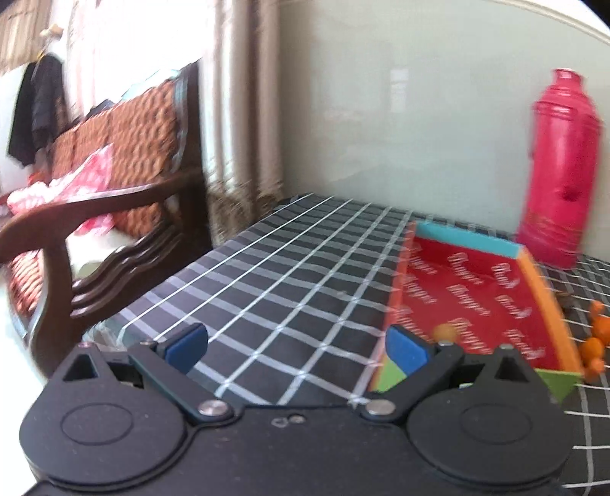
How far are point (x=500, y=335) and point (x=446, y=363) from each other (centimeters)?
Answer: roughly 23.0 cm
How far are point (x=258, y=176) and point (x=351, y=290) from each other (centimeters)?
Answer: roughly 42.9 cm
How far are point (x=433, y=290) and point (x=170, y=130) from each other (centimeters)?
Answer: roughly 72.4 cm
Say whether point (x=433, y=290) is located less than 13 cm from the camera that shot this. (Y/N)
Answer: N
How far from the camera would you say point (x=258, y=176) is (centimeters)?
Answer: roughly 64.6 cm
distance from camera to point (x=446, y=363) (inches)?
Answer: roughly 3.0 in
